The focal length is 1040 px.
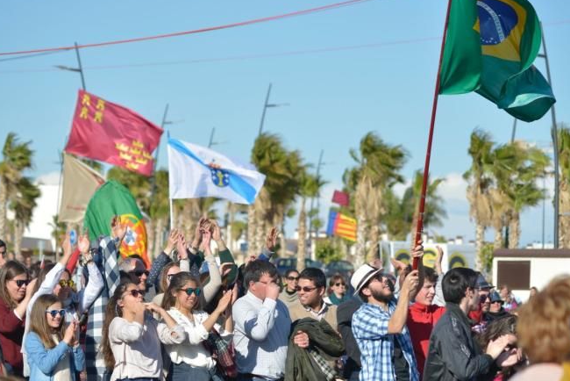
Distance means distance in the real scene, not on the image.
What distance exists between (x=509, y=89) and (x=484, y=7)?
0.84m

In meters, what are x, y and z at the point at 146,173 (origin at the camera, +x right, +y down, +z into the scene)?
(-2.58, -0.32, 19.31)

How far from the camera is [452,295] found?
711 centimetres

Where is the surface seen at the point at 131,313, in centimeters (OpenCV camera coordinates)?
(-124, 99, 836)

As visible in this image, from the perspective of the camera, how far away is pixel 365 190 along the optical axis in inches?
1984

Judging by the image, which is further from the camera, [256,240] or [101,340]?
[256,240]

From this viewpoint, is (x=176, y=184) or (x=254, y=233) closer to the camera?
(x=176, y=184)

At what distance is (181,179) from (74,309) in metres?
5.34

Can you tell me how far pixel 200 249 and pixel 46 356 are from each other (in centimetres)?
318

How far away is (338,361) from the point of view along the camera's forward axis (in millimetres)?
8746

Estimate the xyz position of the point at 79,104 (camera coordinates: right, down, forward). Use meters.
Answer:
(-3.89, -1.63, 19.73)

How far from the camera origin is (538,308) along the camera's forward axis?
151 inches

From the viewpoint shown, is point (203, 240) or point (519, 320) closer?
point (519, 320)

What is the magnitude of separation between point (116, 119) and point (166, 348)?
38.9ft

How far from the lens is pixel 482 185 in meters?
42.1

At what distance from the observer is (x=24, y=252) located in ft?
122

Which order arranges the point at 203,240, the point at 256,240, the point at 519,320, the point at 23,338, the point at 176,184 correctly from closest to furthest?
the point at 519,320 → the point at 23,338 → the point at 203,240 → the point at 176,184 → the point at 256,240

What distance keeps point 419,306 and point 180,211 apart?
51467 mm

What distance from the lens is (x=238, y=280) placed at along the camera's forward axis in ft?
32.6

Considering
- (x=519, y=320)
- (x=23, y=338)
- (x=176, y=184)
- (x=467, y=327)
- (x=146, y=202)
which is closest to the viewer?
(x=519, y=320)

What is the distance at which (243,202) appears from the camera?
14.5 metres

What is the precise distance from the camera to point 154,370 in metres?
8.44

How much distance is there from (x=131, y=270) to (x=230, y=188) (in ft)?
16.4
